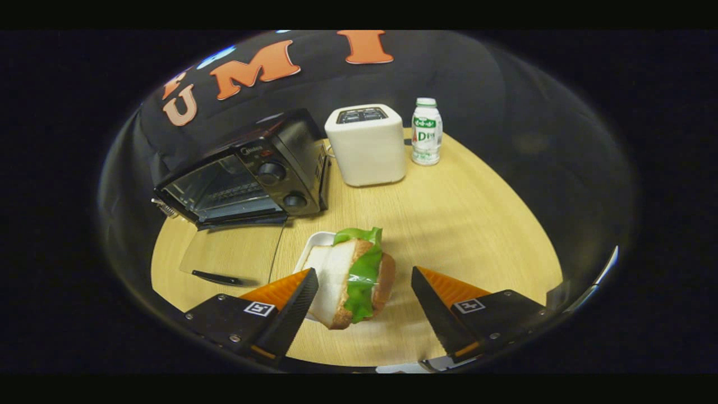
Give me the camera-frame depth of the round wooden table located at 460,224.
It's roughly 25.5 centimetres from the lens.
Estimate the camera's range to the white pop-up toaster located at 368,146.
26.2 centimetres or so.
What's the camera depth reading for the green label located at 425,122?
The depth is 28.4 centimetres.
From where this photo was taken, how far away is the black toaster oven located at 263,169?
The depth is 19.2 centimetres.
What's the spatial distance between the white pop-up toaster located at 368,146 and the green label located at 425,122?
About 12.8 centimetres apart.
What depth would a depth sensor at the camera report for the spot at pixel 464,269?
The depth is 21.0 centimetres.
